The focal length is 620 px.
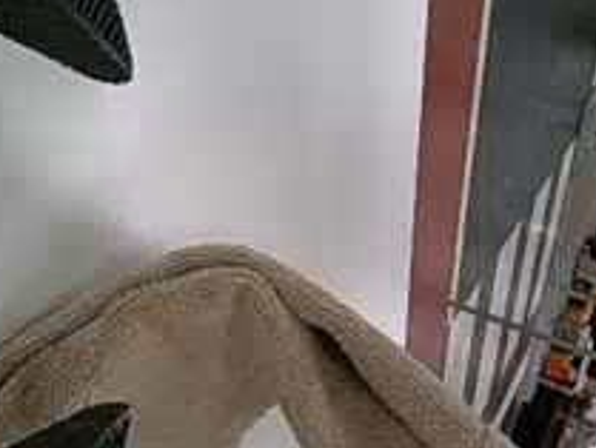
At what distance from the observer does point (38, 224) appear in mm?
229

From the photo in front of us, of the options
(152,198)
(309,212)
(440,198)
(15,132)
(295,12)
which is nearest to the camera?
(15,132)

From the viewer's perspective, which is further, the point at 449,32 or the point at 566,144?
the point at 566,144

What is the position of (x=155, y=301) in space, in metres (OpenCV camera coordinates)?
(-0.058, 0.032, 0.268)

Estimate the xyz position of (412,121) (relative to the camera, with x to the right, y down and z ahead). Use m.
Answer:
(0.089, -0.079, 0.469)

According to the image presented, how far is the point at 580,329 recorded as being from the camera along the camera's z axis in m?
8.151

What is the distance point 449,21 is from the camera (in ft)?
8.429

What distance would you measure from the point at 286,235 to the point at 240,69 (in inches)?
4.31

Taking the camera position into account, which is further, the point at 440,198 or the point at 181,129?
the point at 440,198

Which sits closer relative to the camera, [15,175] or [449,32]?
[15,175]

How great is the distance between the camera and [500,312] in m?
5.027

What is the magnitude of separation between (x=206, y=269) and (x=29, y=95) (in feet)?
0.348

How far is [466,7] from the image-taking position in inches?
105.76

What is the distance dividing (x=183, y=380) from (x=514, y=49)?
3.580 metres

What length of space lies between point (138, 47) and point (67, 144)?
4.5cm

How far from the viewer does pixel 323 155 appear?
374 mm

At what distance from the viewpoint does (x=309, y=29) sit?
32.5 centimetres

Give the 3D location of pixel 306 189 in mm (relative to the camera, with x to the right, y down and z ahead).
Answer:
(6, -20, 369)

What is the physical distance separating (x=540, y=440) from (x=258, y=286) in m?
8.998

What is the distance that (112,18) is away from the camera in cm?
16.9

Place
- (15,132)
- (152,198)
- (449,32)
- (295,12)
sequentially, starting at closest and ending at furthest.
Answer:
1. (15,132)
2. (152,198)
3. (295,12)
4. (449,32)

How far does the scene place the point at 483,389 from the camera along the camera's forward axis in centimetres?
538.8

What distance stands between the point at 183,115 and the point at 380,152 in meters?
0.198
